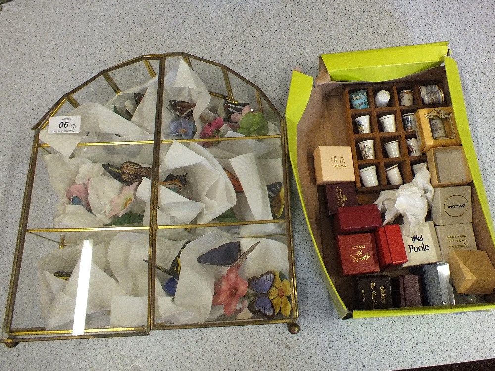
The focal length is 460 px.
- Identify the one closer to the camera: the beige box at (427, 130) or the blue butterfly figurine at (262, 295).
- the blue butterfly figurine
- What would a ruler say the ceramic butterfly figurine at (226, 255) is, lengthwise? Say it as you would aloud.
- seven centimetres
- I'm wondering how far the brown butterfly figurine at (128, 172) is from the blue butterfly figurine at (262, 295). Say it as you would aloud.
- twenty-one centimetres
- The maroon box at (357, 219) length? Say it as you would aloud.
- six centimetres
